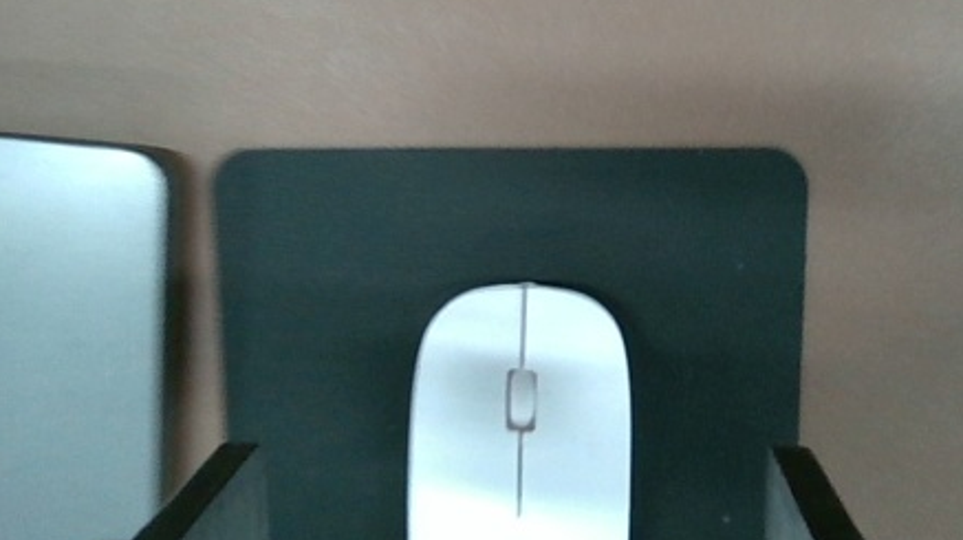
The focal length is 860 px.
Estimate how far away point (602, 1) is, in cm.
22.8
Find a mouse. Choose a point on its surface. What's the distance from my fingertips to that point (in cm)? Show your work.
Where the fingertips would meet: pixel (515, 493), depth: about 16.4 cm
Mouse: pixel (521, 391), depth: about 22.5 cm
Forward = object depth - fingertip depth = 22.5 - 16.4 = 6.1 cm
Right of the fingertips: about -0.2 cm
Down from the fingertips: about -0.4 cm
Straight-line distance = sqrt(forward^2 + right^2 + down^2) = sqrt(6.1^2 + (-0.2)^2 + (-0.4)^2) = 6.1 cm
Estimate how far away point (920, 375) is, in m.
0.241
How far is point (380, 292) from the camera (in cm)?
23.7
